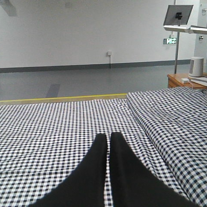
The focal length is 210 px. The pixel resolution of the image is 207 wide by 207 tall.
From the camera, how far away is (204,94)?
4.296 ft

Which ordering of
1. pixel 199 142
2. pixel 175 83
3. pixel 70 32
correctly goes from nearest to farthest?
pixel 199 142, pixel 175 83, pixel 70 32

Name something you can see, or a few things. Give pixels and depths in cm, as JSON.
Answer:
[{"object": "sheet", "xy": [53, 130], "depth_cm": 114.3}]

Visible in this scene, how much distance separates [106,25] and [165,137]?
153.49 inches

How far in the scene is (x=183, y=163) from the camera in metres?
0.742

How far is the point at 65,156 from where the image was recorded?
92.1 cm

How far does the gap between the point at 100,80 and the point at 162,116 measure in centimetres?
277.9

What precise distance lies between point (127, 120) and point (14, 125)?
0.630 m

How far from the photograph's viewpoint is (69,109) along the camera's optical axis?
4.588ft

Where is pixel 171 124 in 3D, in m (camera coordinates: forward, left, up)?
(0.999, -0.318, -0.096)

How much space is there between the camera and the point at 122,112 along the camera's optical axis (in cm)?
130.9

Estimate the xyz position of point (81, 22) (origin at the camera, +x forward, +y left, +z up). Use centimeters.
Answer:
(431.9, 45.2, 164.3)

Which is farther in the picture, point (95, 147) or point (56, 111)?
point (56, 111)

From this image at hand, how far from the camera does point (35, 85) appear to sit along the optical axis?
3731 mm

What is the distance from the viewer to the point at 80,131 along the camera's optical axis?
43.92 inches

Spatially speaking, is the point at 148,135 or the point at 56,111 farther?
the point at 56,111

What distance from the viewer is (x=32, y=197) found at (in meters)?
0.721

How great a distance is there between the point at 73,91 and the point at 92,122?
2145 millimetres
